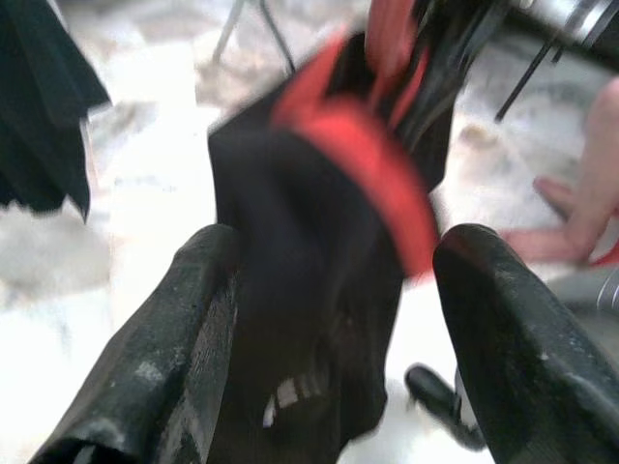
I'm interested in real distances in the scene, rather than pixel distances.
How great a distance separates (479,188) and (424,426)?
63.2 centimetres

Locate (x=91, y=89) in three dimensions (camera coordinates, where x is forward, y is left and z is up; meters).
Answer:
(0.591, 0.333, 0.226)

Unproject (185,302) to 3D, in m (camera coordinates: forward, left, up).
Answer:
(0.064, 0.020, -0.011)

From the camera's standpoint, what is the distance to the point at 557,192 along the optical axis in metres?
1.031

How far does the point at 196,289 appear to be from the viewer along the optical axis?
0.219 ft

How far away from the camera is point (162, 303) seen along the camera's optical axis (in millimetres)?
64

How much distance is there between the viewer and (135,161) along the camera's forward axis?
41.76 inches

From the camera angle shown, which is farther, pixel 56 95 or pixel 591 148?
pixel 591 148

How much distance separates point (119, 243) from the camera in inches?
36.55

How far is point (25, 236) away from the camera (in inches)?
36.67

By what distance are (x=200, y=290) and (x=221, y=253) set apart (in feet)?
0.051

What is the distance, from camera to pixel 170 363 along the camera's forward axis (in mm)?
56

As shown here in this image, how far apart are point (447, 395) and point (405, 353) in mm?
117

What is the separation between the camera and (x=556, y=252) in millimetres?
938

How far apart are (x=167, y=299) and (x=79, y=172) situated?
0.821 metres

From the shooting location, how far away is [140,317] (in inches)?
2.44

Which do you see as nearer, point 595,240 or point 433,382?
point 433,382

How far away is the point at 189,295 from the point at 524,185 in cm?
118.1

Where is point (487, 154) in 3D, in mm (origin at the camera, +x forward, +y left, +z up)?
(1123, -521, 239)

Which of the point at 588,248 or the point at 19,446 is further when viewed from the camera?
the point at 588,248

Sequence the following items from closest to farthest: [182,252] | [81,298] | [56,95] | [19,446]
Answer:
[182,252] → [56,95] → [19,446] → [81,298]

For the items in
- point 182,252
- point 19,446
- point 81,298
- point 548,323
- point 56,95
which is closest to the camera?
point 548,323

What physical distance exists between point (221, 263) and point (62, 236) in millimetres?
1033
